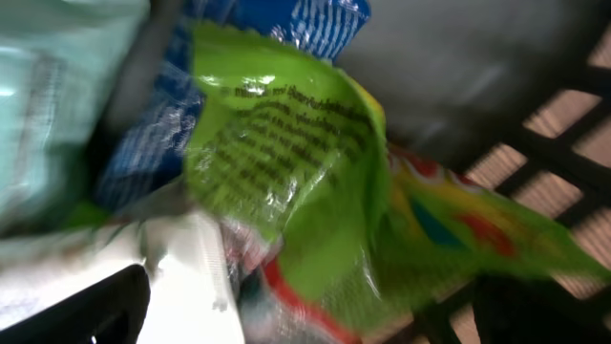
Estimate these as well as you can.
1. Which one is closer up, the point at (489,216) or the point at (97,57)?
The point at (489,216) is the nearer one.
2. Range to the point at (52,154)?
The point at (52,154) sits about 0.124 meters away.
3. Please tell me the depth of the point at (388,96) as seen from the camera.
Somewhere near 0.137 meters.
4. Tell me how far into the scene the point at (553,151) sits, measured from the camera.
It's about 0.113 meters away.
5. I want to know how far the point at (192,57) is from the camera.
The camera is 0.124 meters from the point at (192,57).
